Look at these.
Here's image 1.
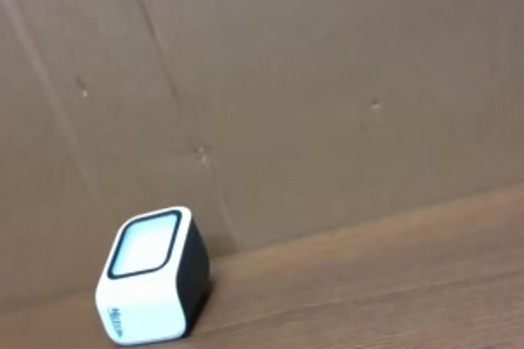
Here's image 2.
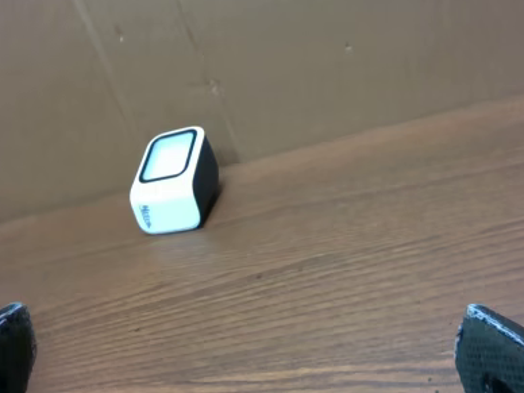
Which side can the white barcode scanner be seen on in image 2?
left
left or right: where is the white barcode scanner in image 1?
left
